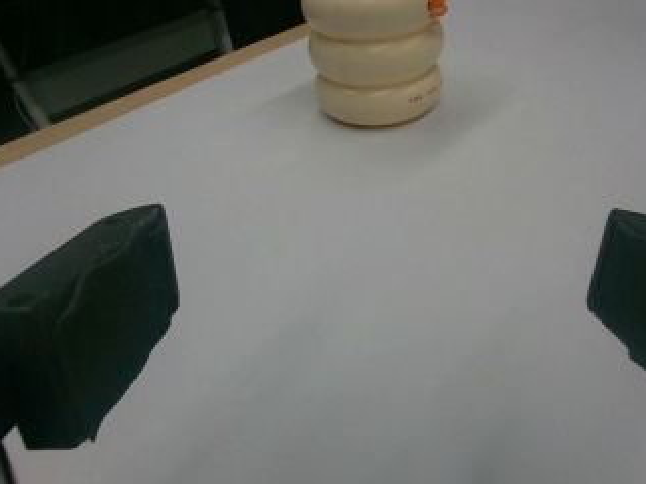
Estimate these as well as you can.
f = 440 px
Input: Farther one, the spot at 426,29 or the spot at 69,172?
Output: the spot at 69,172
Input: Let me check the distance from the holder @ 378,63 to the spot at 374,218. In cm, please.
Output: 11.6 cm
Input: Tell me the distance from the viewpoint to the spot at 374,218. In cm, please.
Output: 26.0 cm
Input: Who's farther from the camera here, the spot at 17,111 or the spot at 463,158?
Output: the spot at 17,111
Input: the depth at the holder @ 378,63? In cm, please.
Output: 29.9 cm
